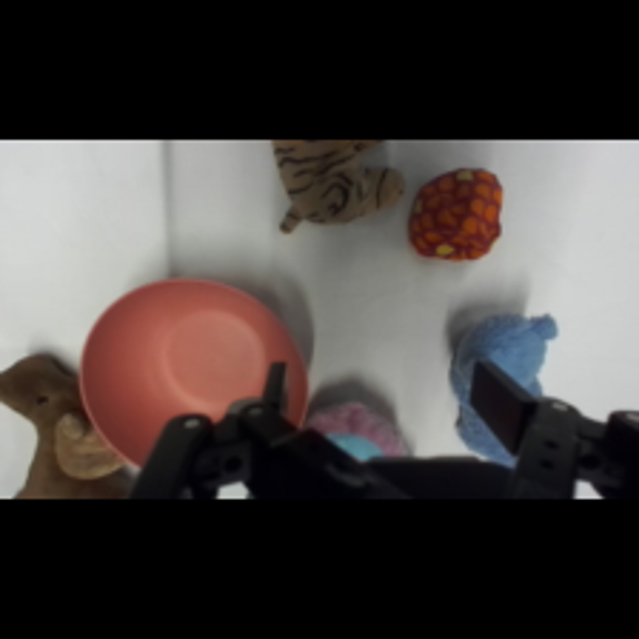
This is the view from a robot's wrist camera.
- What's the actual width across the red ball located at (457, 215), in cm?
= 5.9
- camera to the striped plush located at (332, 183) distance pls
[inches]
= 8.6
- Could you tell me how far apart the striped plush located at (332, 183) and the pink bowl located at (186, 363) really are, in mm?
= 207
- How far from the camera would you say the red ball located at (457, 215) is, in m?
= 0.242
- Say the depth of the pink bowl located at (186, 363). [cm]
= 31.8
